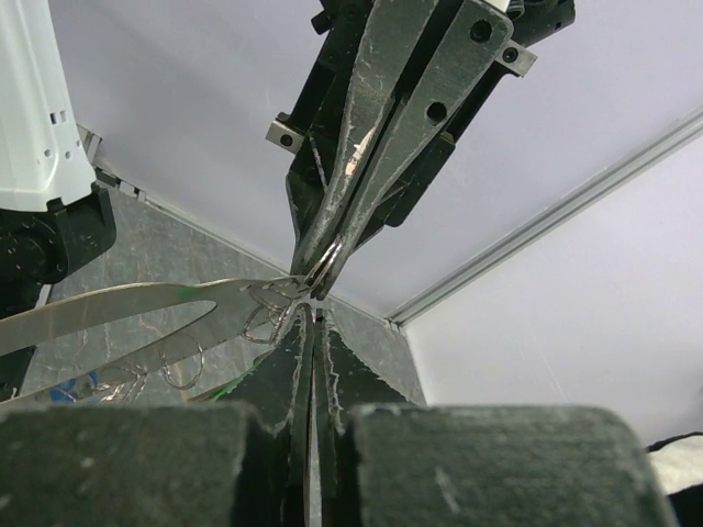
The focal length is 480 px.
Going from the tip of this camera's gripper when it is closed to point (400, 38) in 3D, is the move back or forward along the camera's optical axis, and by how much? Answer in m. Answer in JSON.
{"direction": "forward", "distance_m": 0.025}

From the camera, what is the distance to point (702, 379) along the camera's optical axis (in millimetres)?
704

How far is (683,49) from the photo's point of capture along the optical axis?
0.748 meters

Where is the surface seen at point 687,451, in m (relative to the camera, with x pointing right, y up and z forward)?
(0.377, -0.213, 0.558)

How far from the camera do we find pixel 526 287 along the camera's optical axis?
942 mm

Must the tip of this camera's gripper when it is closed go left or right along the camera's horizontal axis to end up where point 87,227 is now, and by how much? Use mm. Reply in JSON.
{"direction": "left", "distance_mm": 212}

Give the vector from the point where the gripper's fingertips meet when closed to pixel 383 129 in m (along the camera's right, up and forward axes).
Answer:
(0.024, 0.067, 0.028)

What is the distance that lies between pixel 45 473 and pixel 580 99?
2.902ft

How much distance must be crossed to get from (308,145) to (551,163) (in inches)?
29.83

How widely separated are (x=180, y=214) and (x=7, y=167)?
413 millimetres

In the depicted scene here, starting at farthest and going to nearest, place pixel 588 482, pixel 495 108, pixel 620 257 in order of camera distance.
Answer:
1. pixel 620 257
2. pixel 495 108
3. pixel 588 482

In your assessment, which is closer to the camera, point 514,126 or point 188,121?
point 188,121

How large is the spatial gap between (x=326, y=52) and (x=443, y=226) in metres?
0.757

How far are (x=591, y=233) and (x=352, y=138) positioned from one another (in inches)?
33.62

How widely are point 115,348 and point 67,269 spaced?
0.158 m

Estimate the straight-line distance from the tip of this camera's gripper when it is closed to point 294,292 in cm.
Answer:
1.8

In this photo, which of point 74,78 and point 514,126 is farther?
point 514,126

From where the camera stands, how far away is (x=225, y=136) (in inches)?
27.78

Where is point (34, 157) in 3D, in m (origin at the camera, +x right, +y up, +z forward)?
(-0.235, 0.079, 0.335)

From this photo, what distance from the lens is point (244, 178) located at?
76.5cm

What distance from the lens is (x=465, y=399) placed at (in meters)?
0.930

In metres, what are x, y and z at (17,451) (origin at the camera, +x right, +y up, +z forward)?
(-0.022, -0.013, 0.030)

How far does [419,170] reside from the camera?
0.718ft

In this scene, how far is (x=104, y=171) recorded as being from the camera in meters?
0.661

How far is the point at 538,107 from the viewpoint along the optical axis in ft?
2.541

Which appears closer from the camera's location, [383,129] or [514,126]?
[383,129]

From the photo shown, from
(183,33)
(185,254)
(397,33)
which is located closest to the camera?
(397,33)
